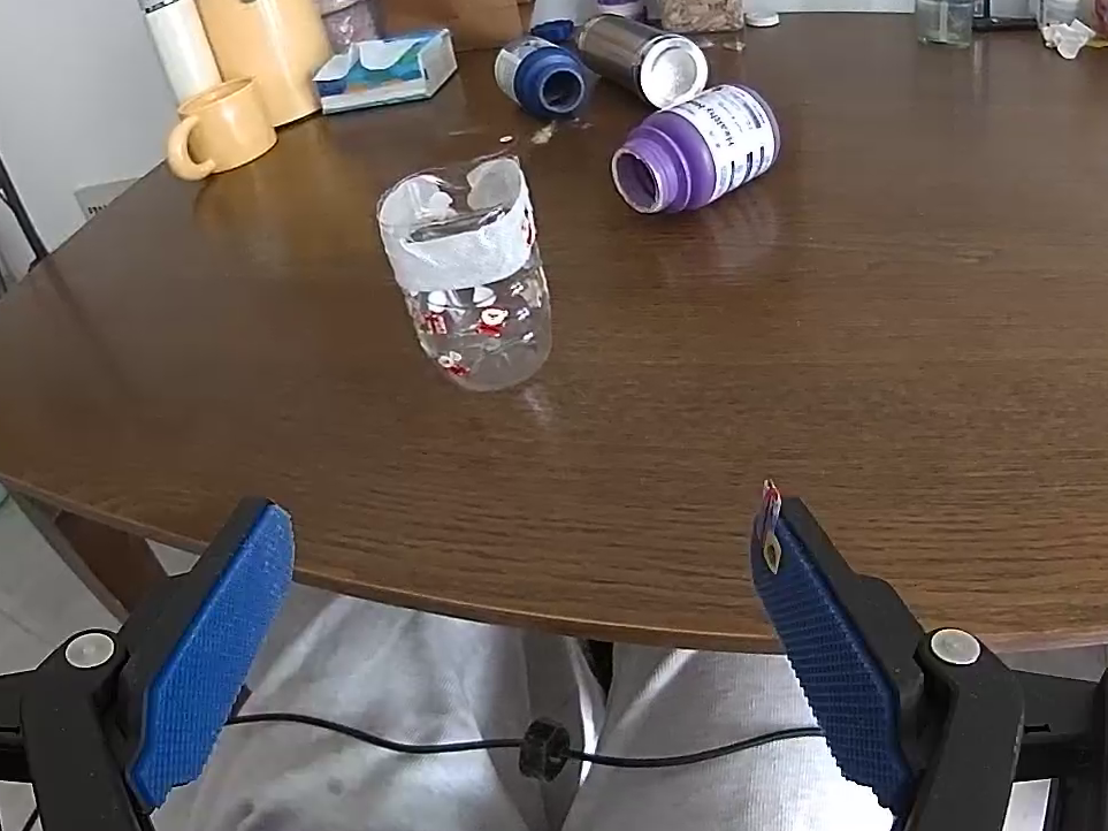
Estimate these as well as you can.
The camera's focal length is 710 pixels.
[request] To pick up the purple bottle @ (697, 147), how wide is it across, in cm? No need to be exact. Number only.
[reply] 6
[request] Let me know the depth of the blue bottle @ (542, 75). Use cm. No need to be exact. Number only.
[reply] 54
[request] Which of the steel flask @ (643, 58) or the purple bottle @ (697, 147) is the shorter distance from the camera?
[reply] purple bottle
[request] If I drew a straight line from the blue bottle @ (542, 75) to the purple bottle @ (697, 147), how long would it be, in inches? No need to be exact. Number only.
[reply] 8
